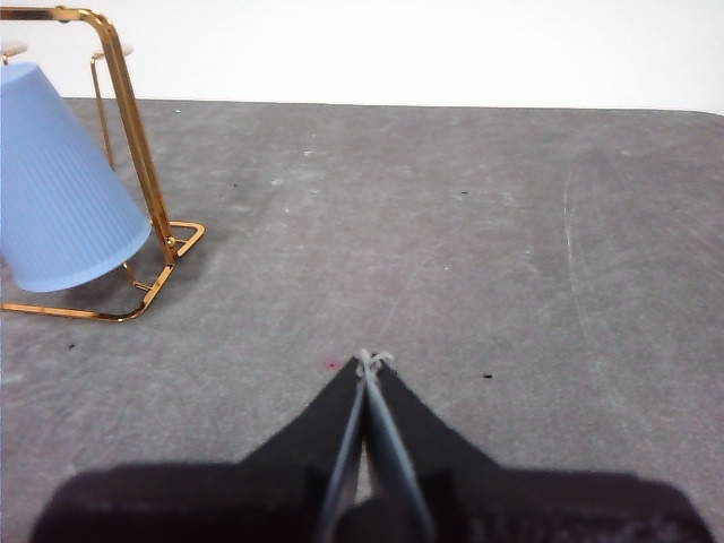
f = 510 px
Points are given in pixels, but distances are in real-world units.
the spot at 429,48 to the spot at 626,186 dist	12.9 inches
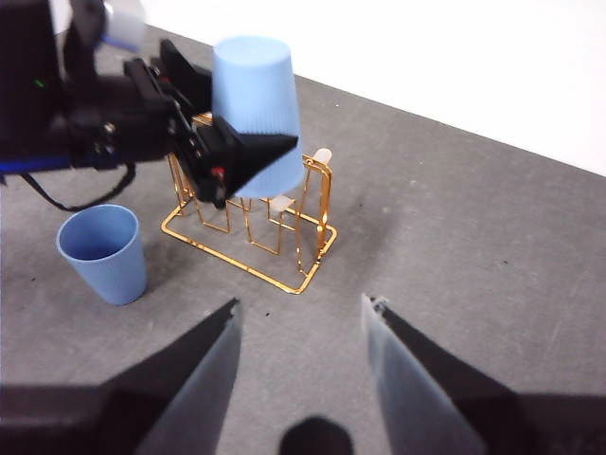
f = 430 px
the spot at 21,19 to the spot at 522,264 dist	24.2 inches
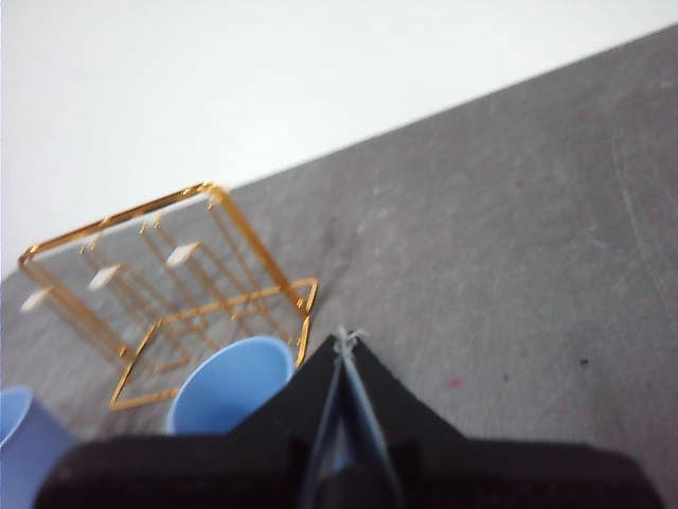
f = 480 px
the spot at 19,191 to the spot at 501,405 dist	37.9 inches
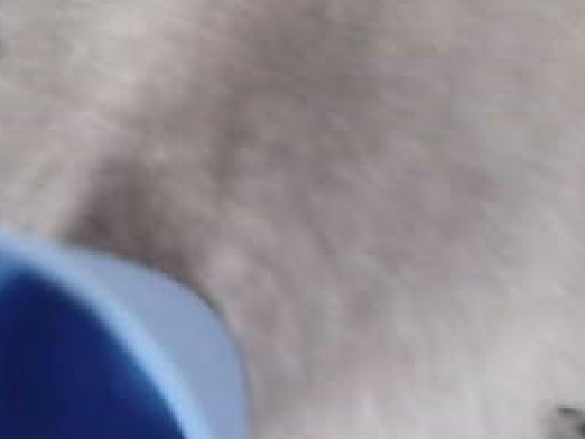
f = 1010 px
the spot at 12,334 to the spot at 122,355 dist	1.0 inches
